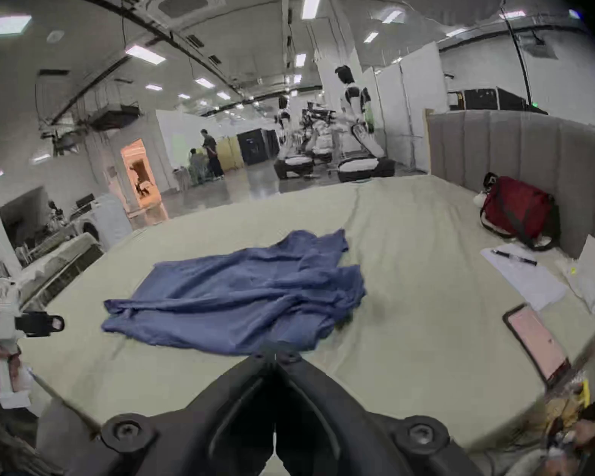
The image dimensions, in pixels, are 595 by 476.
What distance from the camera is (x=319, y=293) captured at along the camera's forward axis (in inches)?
14.01

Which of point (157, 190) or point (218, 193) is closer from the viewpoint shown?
point (218, 193)

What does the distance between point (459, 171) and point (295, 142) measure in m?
3.405

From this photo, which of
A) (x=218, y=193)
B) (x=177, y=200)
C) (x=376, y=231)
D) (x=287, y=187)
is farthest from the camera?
(x=177, y=200)

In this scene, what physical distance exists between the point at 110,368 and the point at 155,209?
569.6 centimetres

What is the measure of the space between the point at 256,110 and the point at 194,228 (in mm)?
7562

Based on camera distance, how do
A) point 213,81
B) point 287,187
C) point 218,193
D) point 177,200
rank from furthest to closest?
1. point 213,81
2. point 177,200
3. point 218,193
4. point 287,187

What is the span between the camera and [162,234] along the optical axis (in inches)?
38.19

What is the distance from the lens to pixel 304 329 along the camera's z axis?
0.297 meters

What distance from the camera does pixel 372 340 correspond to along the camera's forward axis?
280 millimetres

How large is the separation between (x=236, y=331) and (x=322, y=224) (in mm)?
442

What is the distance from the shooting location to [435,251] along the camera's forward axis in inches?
17.14

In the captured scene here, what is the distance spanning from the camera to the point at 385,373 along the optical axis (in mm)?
228

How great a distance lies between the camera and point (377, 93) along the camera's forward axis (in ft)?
11.102

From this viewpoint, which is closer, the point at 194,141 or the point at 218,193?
the point at 218,193

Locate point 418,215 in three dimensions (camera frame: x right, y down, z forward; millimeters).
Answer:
(381, -74, 609)

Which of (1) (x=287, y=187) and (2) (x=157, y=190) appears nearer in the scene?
(1) (x=287, y=187)

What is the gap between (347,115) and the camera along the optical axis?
212.1 centimetres

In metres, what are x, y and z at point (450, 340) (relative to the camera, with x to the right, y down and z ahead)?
(0.230, 0.144, 0.243)

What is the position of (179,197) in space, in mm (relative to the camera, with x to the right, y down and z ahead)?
(-3272, -1185, 5361)

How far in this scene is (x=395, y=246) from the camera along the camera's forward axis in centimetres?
48.8

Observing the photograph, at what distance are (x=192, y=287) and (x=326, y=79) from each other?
618.0 cm

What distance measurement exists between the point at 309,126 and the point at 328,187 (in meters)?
3.157
